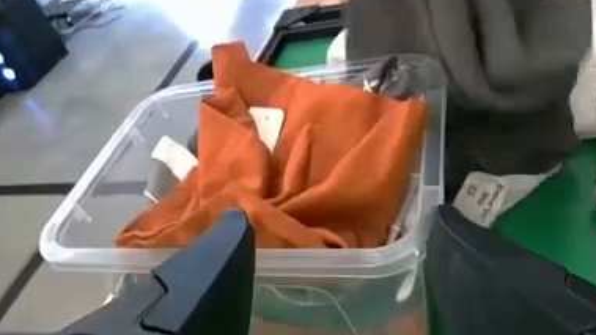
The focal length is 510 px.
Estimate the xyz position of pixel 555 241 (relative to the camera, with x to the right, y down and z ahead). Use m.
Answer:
(0.199, 0.057, 0.396)

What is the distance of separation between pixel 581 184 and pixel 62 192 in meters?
2.171

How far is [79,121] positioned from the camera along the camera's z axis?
2648mm

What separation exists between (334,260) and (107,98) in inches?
108.63

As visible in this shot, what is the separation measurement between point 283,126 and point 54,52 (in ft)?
11.595

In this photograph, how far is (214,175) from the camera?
1.064 ft

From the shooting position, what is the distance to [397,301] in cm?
29.4

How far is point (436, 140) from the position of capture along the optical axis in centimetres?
30.2

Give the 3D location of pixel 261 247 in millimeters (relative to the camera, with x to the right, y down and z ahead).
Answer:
(-20, 44, 284)

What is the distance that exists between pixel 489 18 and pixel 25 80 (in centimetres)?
344.5

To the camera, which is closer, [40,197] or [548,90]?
[548,90]

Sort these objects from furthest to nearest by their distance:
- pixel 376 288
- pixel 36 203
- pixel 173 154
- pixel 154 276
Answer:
pixel 36 203 → pixel 173 154 → pixel 376 288 → pixel 154 276

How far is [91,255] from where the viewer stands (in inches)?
12.35

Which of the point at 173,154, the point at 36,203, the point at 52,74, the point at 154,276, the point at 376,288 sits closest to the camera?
the point at 154,276

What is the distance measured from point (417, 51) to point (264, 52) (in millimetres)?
429

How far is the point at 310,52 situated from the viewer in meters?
0.731

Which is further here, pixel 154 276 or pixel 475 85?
pixel 475 85

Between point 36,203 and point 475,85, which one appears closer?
point 475,85

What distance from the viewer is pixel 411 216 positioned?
29.9 cm

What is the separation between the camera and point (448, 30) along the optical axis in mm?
332

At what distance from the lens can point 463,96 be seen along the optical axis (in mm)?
345

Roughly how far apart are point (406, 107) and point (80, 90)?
299.1 cm

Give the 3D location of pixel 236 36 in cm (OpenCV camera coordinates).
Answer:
(-35.0, -74.5, 287.0)
